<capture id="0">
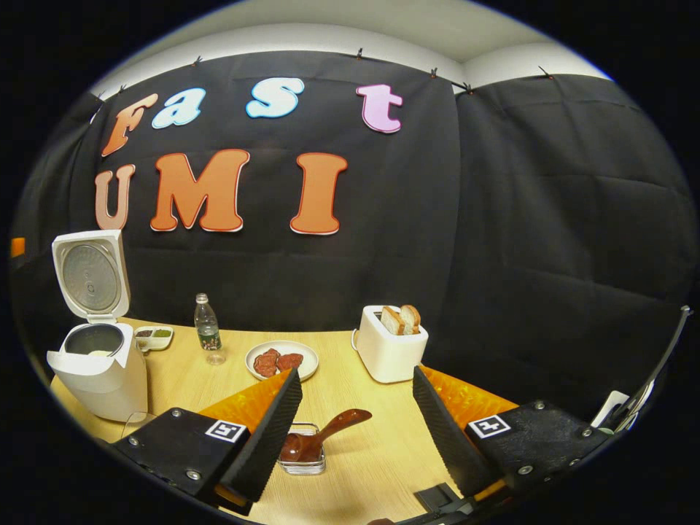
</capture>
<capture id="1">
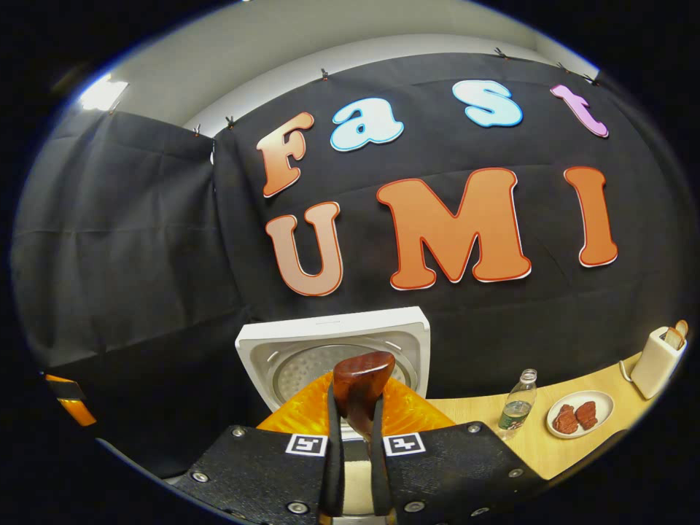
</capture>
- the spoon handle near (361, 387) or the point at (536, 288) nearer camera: the spoon handle near (361, 387)
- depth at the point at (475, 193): 47 cm
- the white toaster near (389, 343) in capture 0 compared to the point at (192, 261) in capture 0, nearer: the white toaster near (389, 343) in capture 0
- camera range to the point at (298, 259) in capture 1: 74 cm
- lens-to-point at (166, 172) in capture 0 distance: 54 cm
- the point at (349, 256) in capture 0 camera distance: 75 cm
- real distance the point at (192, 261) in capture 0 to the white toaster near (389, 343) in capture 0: 65 cm
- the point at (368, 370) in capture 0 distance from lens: 49 cm
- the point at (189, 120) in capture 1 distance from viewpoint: 94 cm
